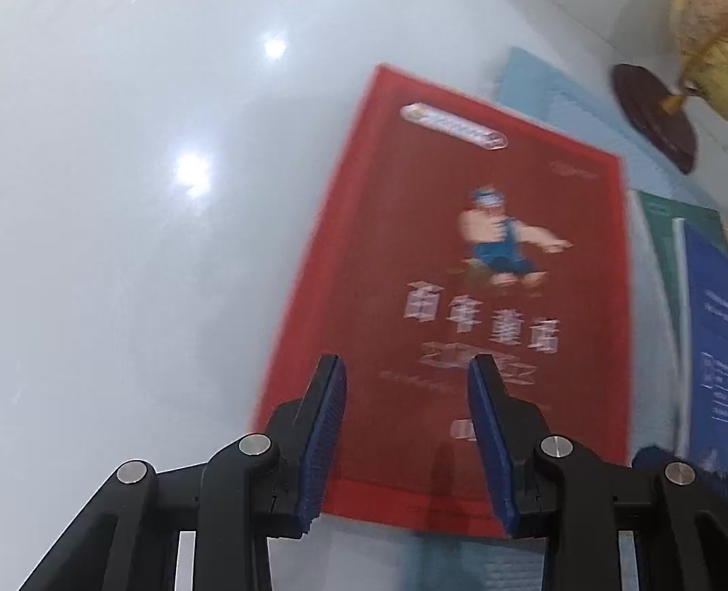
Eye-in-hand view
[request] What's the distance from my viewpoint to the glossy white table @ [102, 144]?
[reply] 0.172 m
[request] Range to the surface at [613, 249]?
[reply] 0.213 m
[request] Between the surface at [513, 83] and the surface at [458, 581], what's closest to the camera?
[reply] The surface at [458, 581]
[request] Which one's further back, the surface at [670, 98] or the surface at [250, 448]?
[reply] The surface at [670, 98]
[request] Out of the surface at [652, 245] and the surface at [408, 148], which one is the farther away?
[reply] The surface at [652, 245]
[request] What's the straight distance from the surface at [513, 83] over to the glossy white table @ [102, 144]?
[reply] 0.265 m
